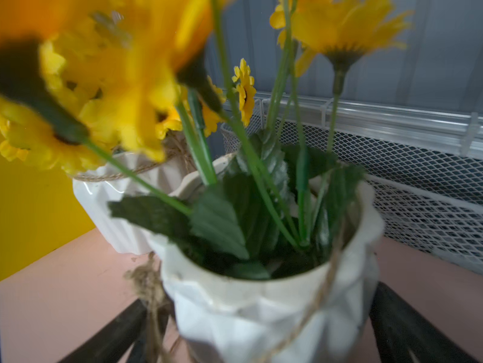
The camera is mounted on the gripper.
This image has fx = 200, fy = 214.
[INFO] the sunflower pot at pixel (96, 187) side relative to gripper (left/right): Left
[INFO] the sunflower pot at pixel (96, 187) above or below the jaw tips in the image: Above
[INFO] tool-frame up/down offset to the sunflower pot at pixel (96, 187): Up 2.3 cm
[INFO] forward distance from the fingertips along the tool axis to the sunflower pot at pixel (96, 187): 5.4 cm
